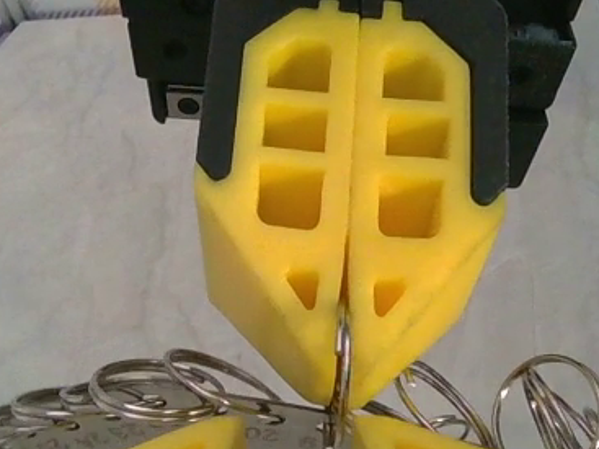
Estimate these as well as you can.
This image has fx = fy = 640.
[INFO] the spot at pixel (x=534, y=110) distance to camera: 15.4 cm
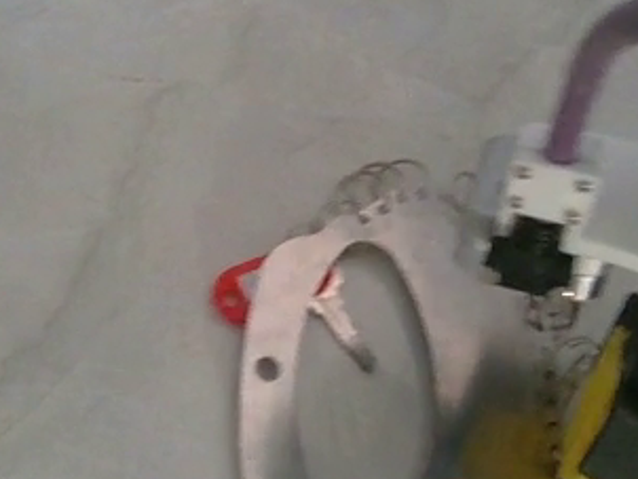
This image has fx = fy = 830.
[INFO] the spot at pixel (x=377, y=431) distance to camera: 29.0 cm
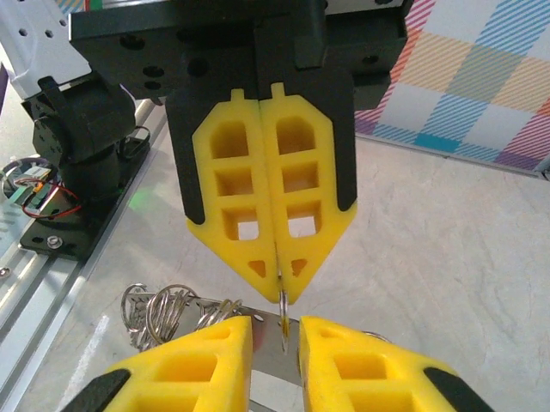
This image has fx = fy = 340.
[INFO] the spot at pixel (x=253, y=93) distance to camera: 9.2 cm
